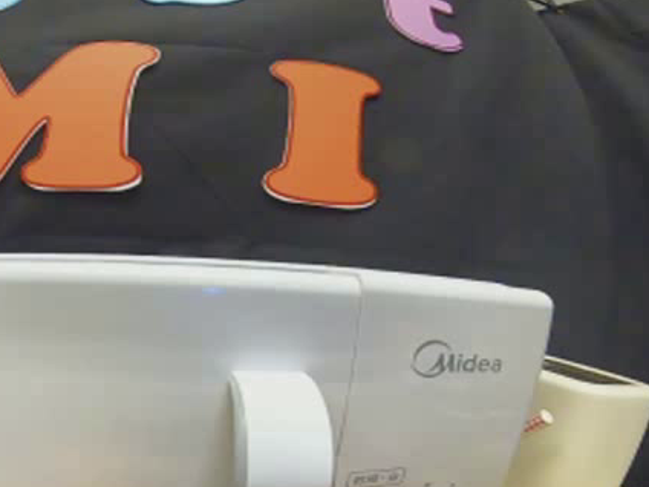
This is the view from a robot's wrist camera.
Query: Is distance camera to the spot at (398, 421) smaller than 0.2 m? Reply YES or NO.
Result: YES.
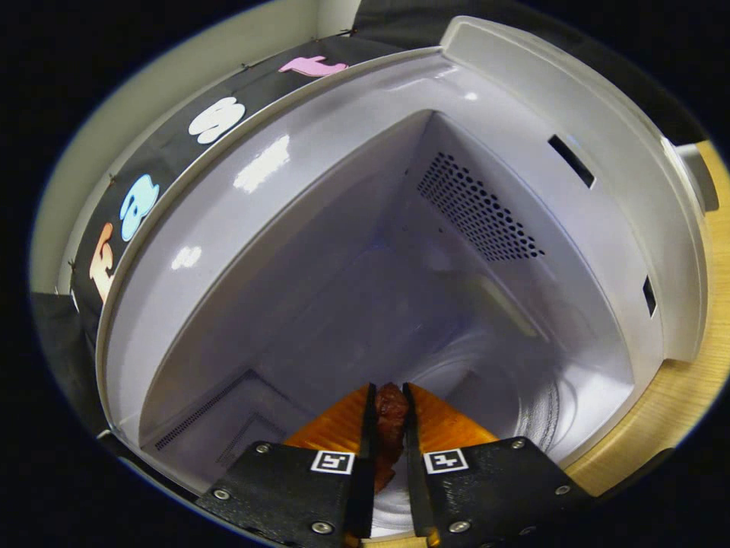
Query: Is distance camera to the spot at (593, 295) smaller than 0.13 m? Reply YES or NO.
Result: YES.
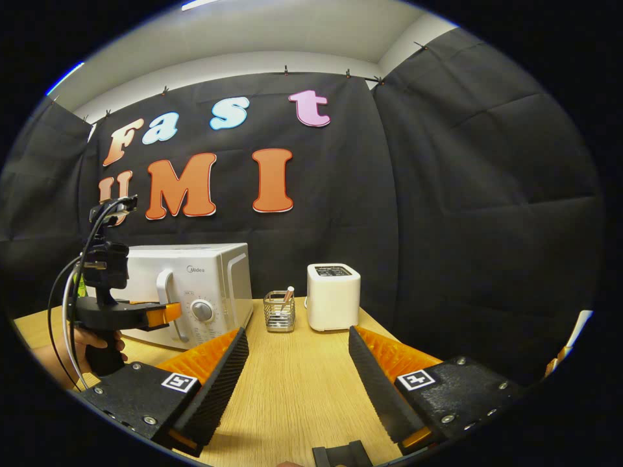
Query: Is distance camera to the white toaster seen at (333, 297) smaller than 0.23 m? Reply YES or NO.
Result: NO.
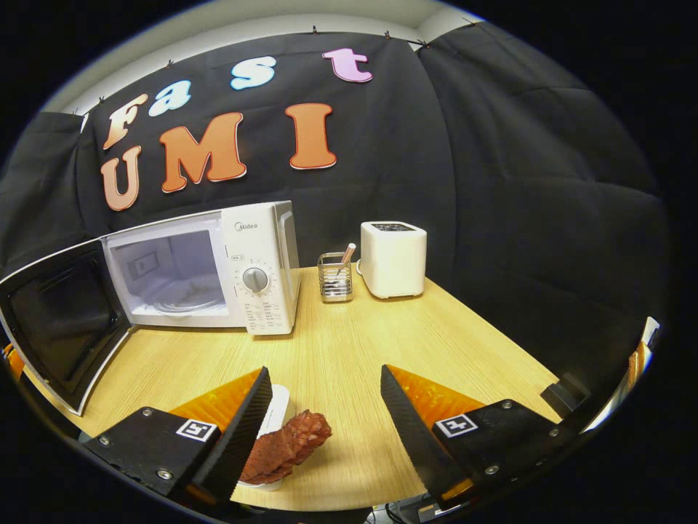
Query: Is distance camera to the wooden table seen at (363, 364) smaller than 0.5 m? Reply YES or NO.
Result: YES.
